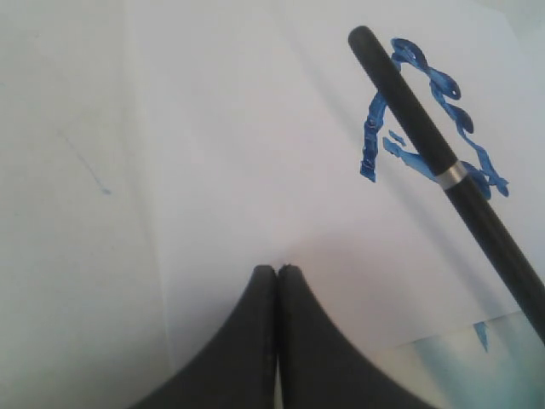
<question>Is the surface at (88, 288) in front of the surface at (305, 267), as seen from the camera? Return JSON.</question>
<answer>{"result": true}</answer>
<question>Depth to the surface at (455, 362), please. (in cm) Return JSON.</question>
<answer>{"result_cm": 15.3}</answer>
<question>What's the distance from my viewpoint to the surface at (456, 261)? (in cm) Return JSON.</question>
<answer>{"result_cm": 17.6}</answer>
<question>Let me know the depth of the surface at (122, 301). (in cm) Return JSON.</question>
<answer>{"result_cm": 10.9}</answer>
